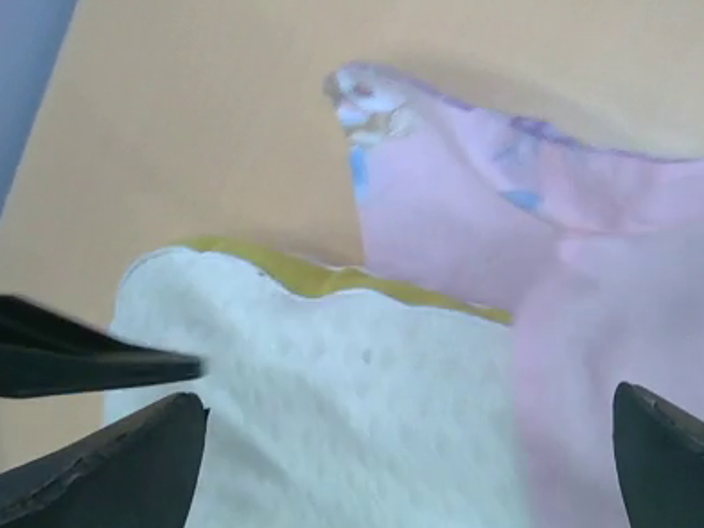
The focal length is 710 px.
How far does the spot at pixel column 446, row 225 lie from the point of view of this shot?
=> 33.5 cm
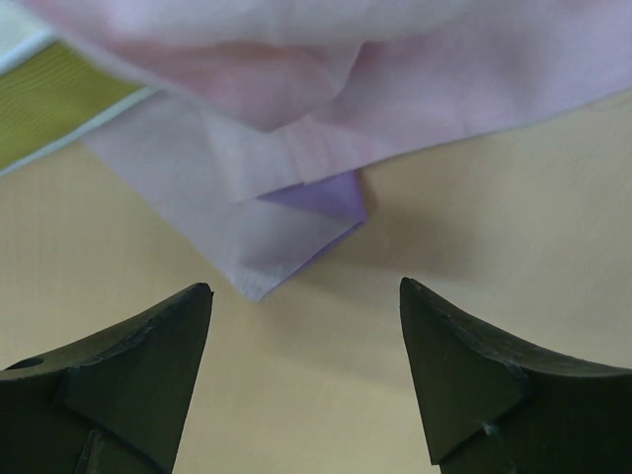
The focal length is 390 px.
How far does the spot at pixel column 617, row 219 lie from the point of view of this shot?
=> 14.8 cm
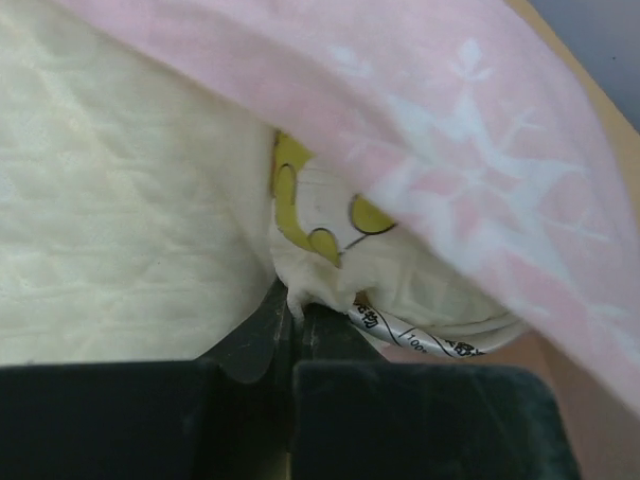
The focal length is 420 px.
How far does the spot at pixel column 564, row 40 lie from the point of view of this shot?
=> 40.2 cm
